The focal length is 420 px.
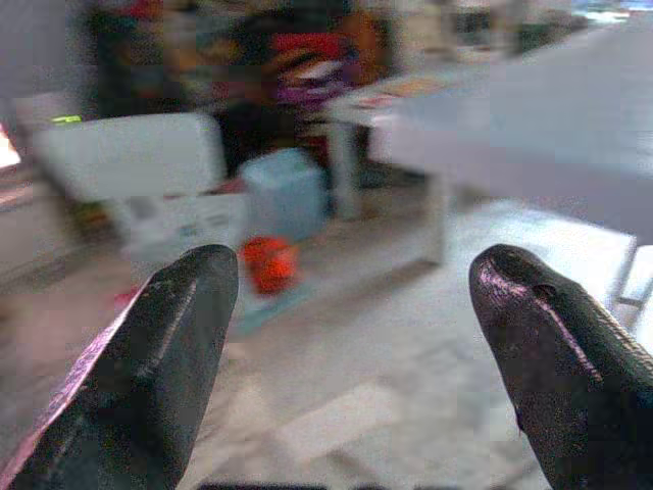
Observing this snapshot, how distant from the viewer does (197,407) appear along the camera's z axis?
75 millimetres

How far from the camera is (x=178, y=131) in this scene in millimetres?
881

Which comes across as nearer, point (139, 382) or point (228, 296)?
point (139, 382)

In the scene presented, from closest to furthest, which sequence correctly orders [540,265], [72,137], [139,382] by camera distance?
[139,382] < [540,265] < [72,137]

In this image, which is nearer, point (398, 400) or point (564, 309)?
point (564, 309)

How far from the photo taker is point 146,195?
38.41 inches

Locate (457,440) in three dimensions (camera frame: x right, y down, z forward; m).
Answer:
(0.271, 0.410, 0.878)

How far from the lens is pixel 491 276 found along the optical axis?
9.1cm

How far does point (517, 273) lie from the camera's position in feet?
0.275

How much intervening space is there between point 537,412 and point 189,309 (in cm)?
6.4

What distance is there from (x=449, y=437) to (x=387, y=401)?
154mm

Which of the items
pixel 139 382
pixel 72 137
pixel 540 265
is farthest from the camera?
pixel 72 137

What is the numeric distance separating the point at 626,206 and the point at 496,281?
22.5 cm

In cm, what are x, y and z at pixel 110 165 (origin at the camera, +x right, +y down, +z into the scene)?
(-49.0, -18.2, 92.1)

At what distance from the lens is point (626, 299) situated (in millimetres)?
1093

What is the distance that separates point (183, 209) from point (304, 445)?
617 millimetres

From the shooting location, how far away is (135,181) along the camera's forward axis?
37.37 inches

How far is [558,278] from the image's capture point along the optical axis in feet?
0.252

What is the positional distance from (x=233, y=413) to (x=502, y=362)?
1.004m

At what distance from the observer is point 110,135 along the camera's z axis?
2.894ft

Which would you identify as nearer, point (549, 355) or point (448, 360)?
point (549, 355)

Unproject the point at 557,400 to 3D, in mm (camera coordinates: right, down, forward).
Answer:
(38, 25, 68)

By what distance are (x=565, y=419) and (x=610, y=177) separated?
0.244 metres
